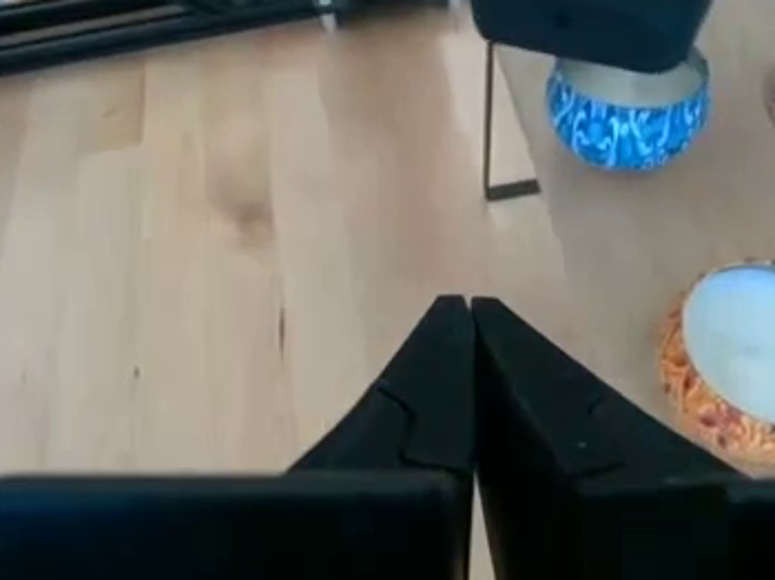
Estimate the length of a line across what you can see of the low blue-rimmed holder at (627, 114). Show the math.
True size ≈ 6.0 cm
Opposite edges: (550, 118), (707, 108)
Apparent size = √((707 - 550)² + (118 - 108)²) = 157 px
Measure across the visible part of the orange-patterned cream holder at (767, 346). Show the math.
True size ≈ 6.4 cm
Opposite edges: (768, 262), (768, 461)
Apparent size = 461 - 262 = 199 px
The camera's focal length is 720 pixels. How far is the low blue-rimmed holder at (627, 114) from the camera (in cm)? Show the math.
Distance = focal length × true size / apparent size = 720 × 6.0 / 157 = 27.5 cm
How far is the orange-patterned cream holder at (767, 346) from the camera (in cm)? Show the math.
Distance = focal length × true size / apparent size = 720 × 6.4 / 199 = 23.2 cm
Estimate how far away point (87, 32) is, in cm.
59.7
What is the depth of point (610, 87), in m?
0.271
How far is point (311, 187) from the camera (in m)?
0.501
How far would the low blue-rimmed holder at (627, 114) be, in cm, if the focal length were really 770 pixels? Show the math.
Distance = focal length × true size / apparent size = 770 × 6.0 / 157 = 29.4 cm
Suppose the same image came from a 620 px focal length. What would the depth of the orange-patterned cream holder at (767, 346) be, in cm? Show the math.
Distance = focal length × true size / apparent size = 620 × 6.4 / 199 = 19.9 cm
